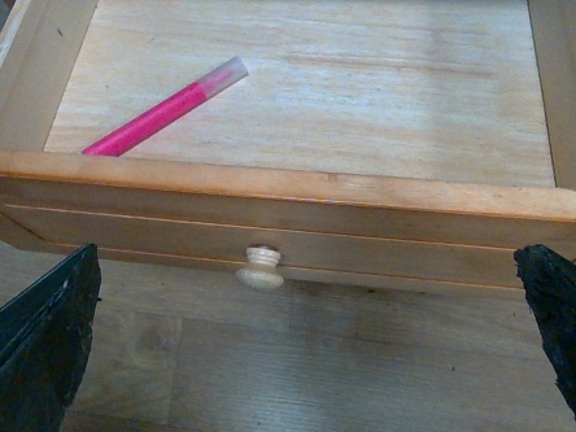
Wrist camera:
> How much further along its pointing direction must the tool tip go to reach the level of the drawer seen at [424, 122]? Use inches. Just the number.
8.5
> Please say if the marker seen at [143, 127] is on the left or right of the tool.
left
> Is the knob seen at [261, 274] inside 4 inches of the manipulator's finger tips? Write 1 for yes and 0 for no.
0
> Relative to the hand, does the drawer seen at [424, 122] fall on the left or right?
right
> gripper pushed 4 inches where it points... still short of the marker seen at [143, 127]? Write 1 for yes and 0 for no.
1
